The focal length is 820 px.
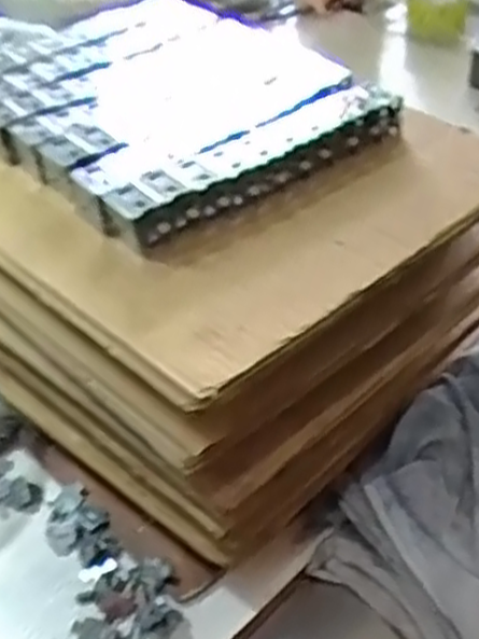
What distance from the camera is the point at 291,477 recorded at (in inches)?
20.01

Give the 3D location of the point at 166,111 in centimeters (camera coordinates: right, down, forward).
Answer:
(-9.0, -25.7, 103.6)

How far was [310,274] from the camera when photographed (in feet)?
1.532

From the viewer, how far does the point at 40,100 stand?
0.586 metres

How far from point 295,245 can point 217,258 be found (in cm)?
4.7

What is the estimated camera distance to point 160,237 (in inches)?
19.10

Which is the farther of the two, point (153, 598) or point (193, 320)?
point (153, 598)

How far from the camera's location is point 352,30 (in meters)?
1.219

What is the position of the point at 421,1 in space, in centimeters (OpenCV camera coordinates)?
(25.8, -44.9, 116.0)

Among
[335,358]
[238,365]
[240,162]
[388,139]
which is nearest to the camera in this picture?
[238,365]

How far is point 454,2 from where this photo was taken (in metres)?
1.150

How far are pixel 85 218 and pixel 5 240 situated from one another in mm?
49

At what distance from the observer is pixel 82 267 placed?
48.5 centimetres

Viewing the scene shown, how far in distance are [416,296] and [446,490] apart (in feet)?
0.431

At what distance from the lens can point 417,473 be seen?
0.540 m

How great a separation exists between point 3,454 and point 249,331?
0.284 meters

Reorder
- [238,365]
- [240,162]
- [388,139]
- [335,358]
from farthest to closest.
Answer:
1. [388,139]
2. [240,162]
3. [335,358]
4. [238,365]

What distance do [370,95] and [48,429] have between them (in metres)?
0.325

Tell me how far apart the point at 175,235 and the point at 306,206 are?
0.084 meters

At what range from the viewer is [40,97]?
59.2 cm

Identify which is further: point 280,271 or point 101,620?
point 101,620

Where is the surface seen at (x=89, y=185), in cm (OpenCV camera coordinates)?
(-8.8, -7.9, 49.6)

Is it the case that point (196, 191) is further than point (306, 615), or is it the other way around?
point (306, 615)
